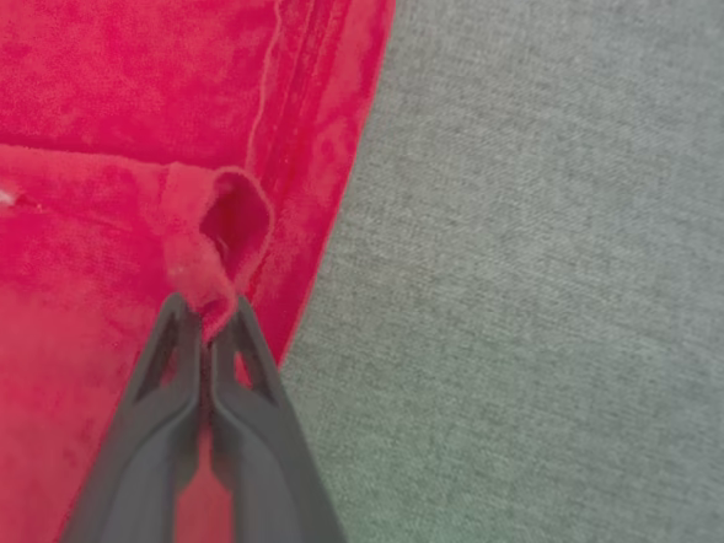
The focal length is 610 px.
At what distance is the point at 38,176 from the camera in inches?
4.94

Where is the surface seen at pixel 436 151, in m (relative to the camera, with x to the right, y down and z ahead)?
(0.017, -0.029, 0.155)

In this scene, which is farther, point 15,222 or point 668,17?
point 668,17

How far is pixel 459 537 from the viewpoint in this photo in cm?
13.9

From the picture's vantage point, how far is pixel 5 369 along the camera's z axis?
12.2 centimetres

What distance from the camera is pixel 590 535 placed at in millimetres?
143

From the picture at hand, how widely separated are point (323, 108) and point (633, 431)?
0.10 m

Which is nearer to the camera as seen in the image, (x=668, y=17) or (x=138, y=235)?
(x=138, y=235)

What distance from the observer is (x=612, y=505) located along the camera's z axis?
145mm

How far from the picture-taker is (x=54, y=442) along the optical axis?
4.83 inches

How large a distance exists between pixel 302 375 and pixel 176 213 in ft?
0.15

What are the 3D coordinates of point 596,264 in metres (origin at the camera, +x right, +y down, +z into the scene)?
(0.051, -0.002, 0.156)

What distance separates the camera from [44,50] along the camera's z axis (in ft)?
0.46

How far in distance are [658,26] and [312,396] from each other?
0.422ft

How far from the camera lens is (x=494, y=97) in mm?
161

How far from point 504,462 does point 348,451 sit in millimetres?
33

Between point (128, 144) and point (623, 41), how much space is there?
0.416 feet

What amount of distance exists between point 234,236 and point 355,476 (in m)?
0.06

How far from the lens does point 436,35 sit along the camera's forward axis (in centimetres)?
16.3

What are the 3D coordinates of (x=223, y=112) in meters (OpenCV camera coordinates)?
(-0.033, -0.039, 0.143)
